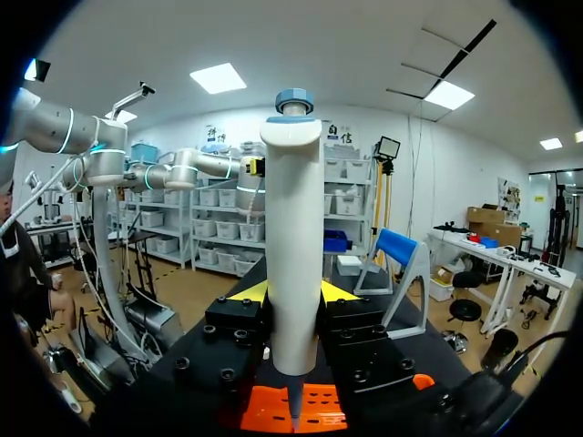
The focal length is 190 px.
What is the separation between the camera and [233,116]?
2820 mm

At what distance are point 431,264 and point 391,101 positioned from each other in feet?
8.472

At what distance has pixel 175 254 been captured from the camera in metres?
2.643

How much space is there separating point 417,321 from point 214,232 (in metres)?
2.582

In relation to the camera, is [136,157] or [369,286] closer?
[369,286]

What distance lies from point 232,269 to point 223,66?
2532mm

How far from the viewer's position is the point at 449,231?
6.131ft

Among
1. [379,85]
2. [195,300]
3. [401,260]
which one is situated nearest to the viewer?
[401,260]

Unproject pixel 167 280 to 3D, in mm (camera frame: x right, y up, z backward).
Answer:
(-1685, -893, -1998)

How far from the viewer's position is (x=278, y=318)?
78 mm

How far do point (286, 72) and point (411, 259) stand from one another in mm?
2385

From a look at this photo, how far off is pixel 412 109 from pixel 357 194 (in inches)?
73.35

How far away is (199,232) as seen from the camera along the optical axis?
95.17 inches

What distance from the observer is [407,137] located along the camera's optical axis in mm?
2504

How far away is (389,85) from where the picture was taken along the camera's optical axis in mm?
1825

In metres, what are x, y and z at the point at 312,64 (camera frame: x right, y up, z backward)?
(0.196, 1.674, -1.680)

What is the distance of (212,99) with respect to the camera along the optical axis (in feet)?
8.122

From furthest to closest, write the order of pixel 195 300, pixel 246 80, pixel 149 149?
pixel 149 149
pixel 246 80
pixel 195 300

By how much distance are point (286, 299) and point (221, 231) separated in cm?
252.6

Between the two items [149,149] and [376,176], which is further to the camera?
[149,149]

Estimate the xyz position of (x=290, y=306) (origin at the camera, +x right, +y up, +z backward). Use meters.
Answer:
(-0.002, -0.040, -0.075)

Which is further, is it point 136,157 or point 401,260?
point 136,157

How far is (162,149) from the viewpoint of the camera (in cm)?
301.5
